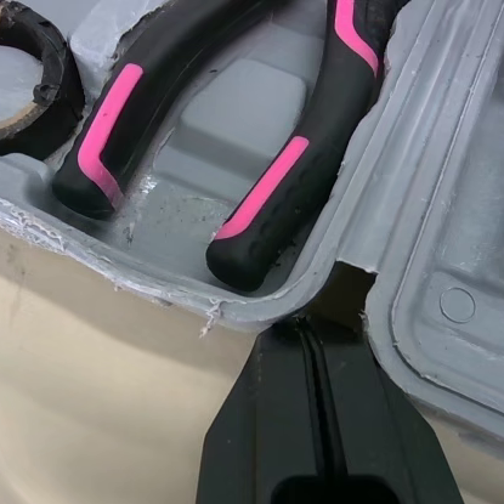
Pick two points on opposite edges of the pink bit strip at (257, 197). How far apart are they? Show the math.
Physical size: about 2.7 cm
Endpoints: (225, 239), (305, 137)
Size in the image = sqrt((305 - 225)^2 + (239 - 137)^2) = 130 px
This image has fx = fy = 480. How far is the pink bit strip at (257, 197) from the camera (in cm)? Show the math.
Distance from the camera = focal length * physical size / size in the image = 480 * 2.7 / 130 = 10.0 cm
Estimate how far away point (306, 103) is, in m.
0.117
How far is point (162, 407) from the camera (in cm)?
10.7
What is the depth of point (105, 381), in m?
0.110
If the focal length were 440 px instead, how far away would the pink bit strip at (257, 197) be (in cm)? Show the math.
Distance from the camera = focal length * physical size / size in the image = 440 * 2.7 / 130 = 9.1 cm
